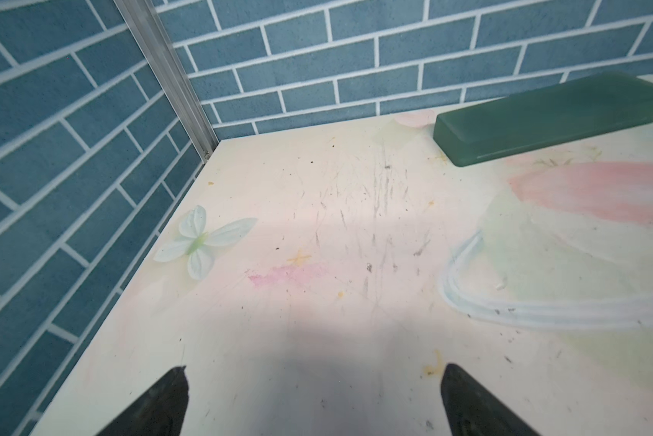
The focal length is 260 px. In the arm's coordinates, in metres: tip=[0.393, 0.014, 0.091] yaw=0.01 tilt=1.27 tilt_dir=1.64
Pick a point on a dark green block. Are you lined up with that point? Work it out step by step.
Dark green block: pixel (598, 104)
Going straight down, the gripper lands at: (338, 424)
Gap right in the picture ≈ 0.303 m
Gap up in the picture ≈ 0.245 m
Picture right, in the arm's axes = (cos(yaw), sin(yaw)) = (cos(0.01), sin(0.01)) = (1.000, 0.010)
Picture up, in the arm's axes = (-sin(yaw), cos(yaw)) = (-0.010, 1.000)
Move = gap right × picture right + gap up × picture up = 0.303 × (1.000, 0.010) + 0.245 × (-0.010, 1.000) = (0.301, 0.248) m
Target = tip + move = (0.393, 0.014) + (0.301, 0.248) = (0.694, 0.262) m
Length of the move = √(0.301² + 0.248²) = 0.390 m
Lined up (within 0.02 m)? 0.390 ≥ 0.02, so no
